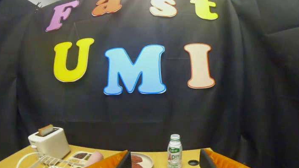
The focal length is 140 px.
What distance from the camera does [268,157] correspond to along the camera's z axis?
16.79 inches

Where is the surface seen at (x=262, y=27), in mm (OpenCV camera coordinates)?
(644, -418, 550)

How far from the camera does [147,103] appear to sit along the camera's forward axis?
0.731 m

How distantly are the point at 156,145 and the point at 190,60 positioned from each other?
582mm

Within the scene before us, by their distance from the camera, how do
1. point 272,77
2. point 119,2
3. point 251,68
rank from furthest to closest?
point 119,2 > point 251,68 > point 272,77

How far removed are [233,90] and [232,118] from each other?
205 millimetres

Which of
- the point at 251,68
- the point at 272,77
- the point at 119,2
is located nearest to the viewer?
the point at 272,77

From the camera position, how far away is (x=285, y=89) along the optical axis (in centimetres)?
42.4

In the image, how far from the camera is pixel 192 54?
749 mm

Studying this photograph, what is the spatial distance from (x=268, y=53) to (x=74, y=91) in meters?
1.143

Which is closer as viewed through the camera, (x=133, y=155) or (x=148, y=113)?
(x=133, y=155)

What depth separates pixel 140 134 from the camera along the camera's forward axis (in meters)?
0.719

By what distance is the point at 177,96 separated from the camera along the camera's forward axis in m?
0.731

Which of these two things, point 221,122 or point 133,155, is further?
point 221,122

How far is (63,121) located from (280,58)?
1307 mm

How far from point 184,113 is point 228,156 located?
0.528 m

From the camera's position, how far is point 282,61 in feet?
1.450

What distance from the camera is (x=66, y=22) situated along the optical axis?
776 mm

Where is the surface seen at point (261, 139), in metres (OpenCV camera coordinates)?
(0.628, 0.350, 0.524)

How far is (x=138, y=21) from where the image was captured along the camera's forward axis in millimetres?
771

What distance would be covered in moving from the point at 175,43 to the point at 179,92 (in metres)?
0.326

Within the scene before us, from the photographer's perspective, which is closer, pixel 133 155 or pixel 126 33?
pixel 133 155

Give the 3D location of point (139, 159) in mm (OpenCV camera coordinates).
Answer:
(-59, 409, 567)
